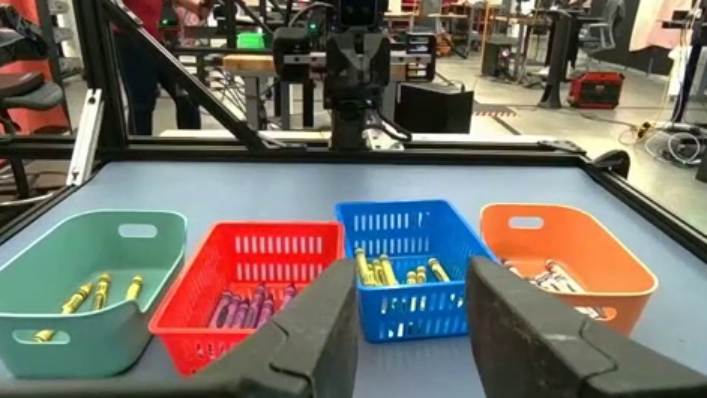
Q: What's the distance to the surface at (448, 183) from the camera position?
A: 68.1 cm.
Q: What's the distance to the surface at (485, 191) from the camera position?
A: 65.8 cm.
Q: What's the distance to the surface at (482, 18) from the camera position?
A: 432.1 cm.
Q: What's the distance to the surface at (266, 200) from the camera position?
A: 61.4 cm.
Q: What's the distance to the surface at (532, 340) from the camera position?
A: 7.1 cm.
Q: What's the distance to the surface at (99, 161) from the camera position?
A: 73.2 cm.
